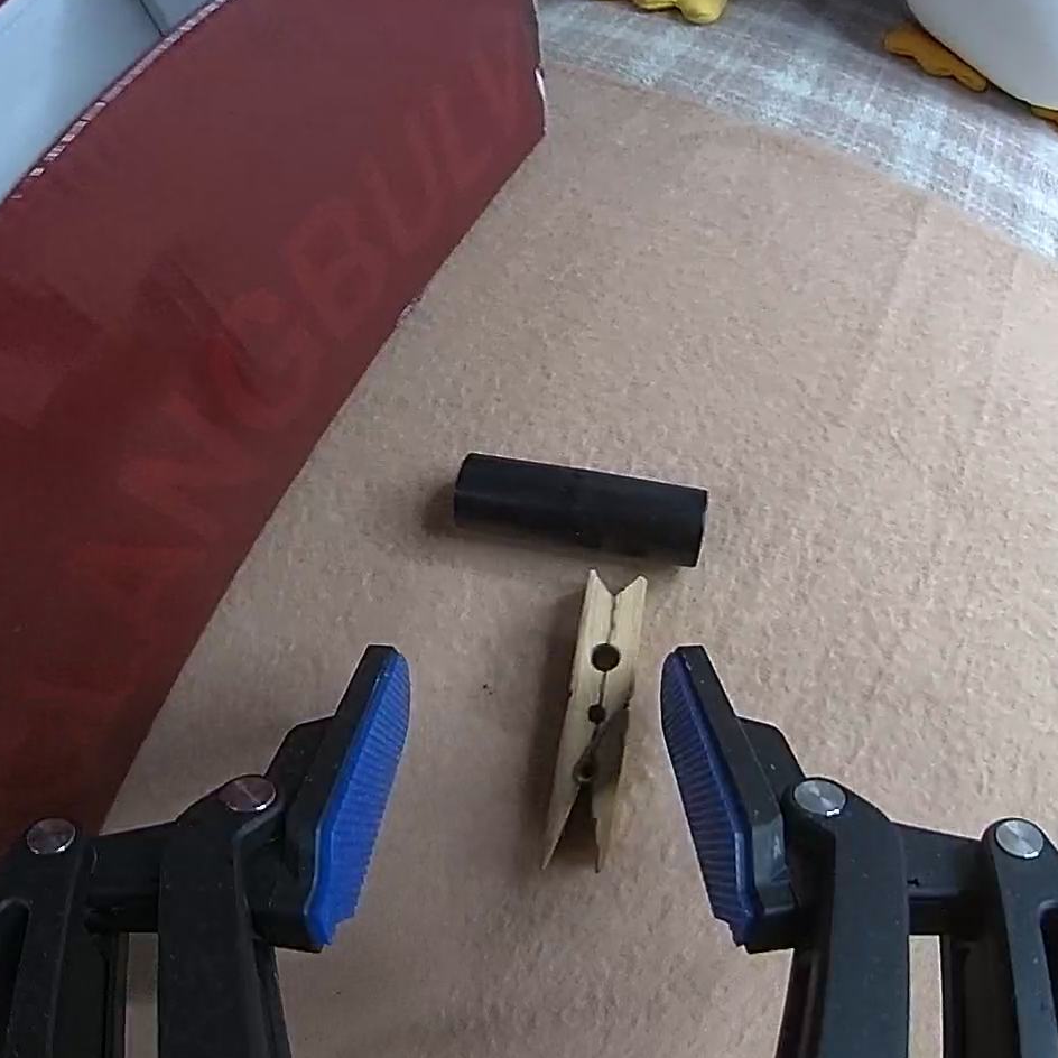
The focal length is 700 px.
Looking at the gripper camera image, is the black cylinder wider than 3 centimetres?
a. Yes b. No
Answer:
b
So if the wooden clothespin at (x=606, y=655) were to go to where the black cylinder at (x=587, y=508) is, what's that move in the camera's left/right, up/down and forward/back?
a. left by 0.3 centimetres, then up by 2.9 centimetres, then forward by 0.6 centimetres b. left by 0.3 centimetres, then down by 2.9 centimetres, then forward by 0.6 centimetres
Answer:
a
